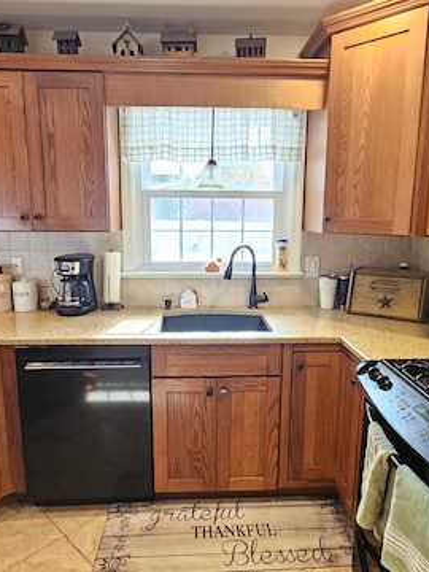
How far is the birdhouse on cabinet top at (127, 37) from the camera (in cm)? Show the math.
Endpoints: (127, 23), (127, 56)
Physical size ≈ 16.4 cm
Size in pixels = 56 − 23 = 33 px
Focal length ≈ 430 px
Depth = focal length × physical size ÷ size in pixels = 430 × 16.4 ÷ 33 = 213.7 cm
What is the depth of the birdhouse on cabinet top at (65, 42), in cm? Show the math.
Endpoints: (53, 40), (81, 40)
Physical size ≈ 13.8 cm
Size in pixels = 81 − 53 = 28 px
Depth = focal length × physical size ÷ size in pixels = 430 × 13.8 ÷ 28 = 211.9 cm
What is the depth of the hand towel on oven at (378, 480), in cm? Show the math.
Endpoints: (380, 426), (367, 531)
Physical size ≈ 31.6 cm
Size in pixels = √((380 − 367)² + (531 − 426)²) = 106 px
Depth = focal length × physical size ÷ size in pixels = 430 × 31.6 ÷ 106 = 128.2 cm
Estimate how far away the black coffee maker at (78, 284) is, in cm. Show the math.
Endpoints: (75, 252), (75, 316)
Physical size ≈ 33.6 cm
Size in pixels = 316 − 252 = 64 px
Depth = focal length × physical size ÷ size in pixels = 430 × 33.6 ÷ 64 = 225.8 cm
